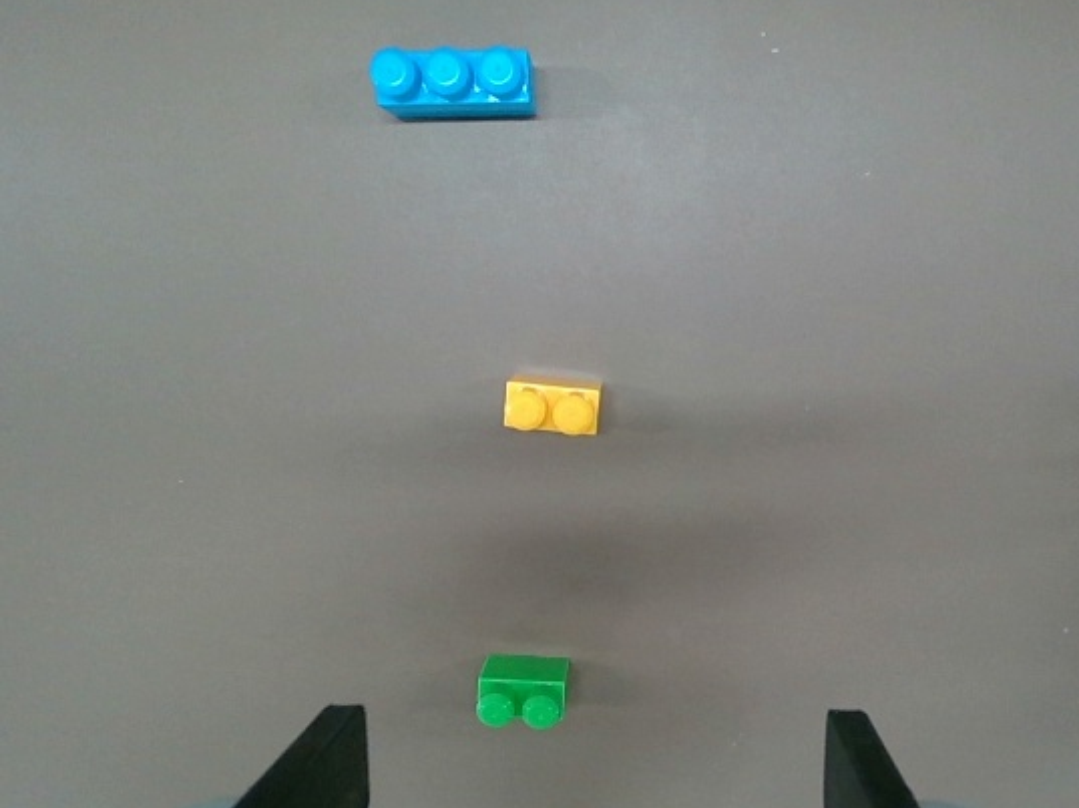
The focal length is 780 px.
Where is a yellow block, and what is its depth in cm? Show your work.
Position in the image: (537, 402)
Edges: (505, 402), (597, 410)
Size in pixels = √((597 − 505)² + (410 − 402)²) = 92 px
Actual size ≈ 6.0 cm
Depth = focal length × actual size / size in pixels = 780 × 6.0 / 92 = 50.9 cm
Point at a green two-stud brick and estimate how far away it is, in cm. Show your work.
Position in the image: (525, 686)
Edges: (479, 689), (566, 693)
Size in pixels = √((566 − 479)² + (693 − 689)²) = 87 px
Actual size ≈ 6.2 cm
Depth = focal length × actual size / size in pixels = 780 × 6.2 / 87 = 55.6 cm
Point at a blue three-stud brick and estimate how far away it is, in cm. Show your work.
Position in the image: (422, 83)
Edges: (374, 82), (533, 82)
Size in pixels = 533 − 374 = 159 px
Actual size ≈ 9.4 cm
Depth = focal length × actual size / size in pixels = 780 × 9.4 / 159 = 46.1 cm
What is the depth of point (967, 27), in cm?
51.2
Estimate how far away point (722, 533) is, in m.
0.581
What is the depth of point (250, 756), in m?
0.608
